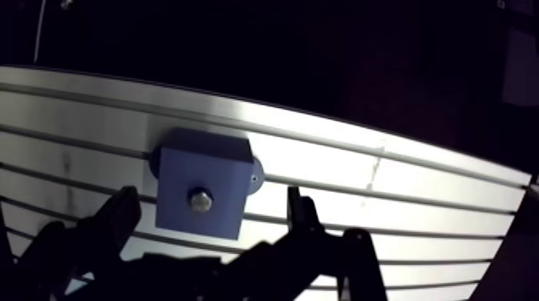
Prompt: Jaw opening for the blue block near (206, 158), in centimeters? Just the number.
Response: 7.4

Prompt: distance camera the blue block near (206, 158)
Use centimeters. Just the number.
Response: 23.7

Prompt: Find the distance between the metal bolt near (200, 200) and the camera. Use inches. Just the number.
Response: 9.5

